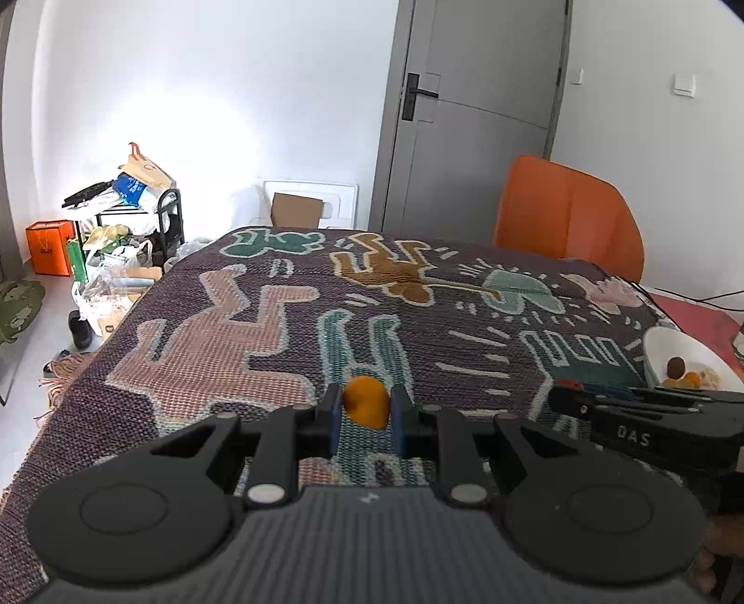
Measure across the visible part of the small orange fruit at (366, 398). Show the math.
Real span ~ 2.1 cm
Edge pixels: (366, 376), (366, 428)
Apparent span = 428 - 376 = 52 px
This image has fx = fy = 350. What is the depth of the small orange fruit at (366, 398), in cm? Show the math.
Depth = focal length * real span / apparent span = 350 * 2.1 / 52 = 14.1 cm
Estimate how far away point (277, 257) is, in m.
0.390
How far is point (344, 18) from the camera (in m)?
1.149
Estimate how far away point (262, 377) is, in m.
0.231
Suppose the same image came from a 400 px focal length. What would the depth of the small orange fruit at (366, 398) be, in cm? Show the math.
Depth = focal length * real span / apparent span = 400 * 2.1 / 52 = 16.2 cm
